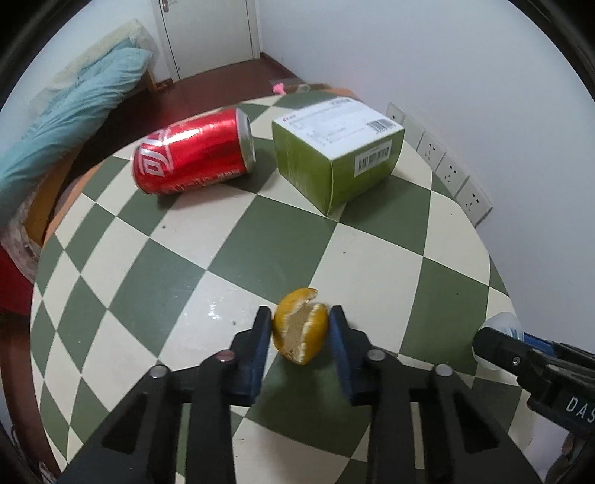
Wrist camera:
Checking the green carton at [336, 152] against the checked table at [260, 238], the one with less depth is the green carton.
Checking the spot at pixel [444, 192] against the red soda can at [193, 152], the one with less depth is the red soda can at [193, 152].
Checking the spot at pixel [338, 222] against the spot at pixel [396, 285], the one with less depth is the spot at pixel [396, 285].
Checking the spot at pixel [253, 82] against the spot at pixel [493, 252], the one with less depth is the spot at pixel [493, 252].
